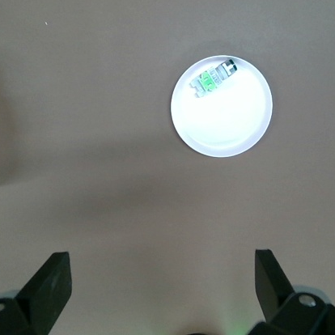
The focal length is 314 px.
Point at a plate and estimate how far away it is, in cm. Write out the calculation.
Location: (227, 120)
Endpoints: (185, 143), (258, 69)
Size in pixels = sqrt((258 - 185)**2 + (143 - 69)**2) = 104 px
True size ~ 18.9 cm
Distance = focal length * true size / size in pixels = 314 * 18.9 / 104 = 57.1 cm
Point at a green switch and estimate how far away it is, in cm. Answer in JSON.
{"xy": [213, 78], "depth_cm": 55.7}
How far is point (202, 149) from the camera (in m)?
0.59
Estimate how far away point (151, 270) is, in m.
0.65
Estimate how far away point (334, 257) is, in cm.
64.8
